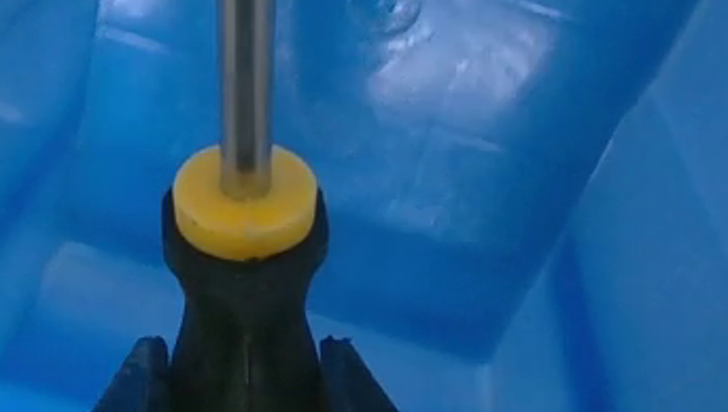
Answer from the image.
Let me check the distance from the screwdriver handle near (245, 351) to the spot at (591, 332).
10.8 centimeters
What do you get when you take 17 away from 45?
Taking 17 away from 45 leaves 28.
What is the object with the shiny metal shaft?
It looks like a screwdriver.
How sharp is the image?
The image is somewhat soft and lacks fine detail.
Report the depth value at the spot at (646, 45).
21.1 centimeters
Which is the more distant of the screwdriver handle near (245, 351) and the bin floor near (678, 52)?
the bin floor
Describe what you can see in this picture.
A tool with a black and yellow handle and a metal shaft is seen close up, with dark gripper fingertips on either side of the handle at the bottom. Behind it is the inside of a blue, plastic-looking container with a few glossy patches.
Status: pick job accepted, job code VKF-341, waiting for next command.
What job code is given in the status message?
VKF-341
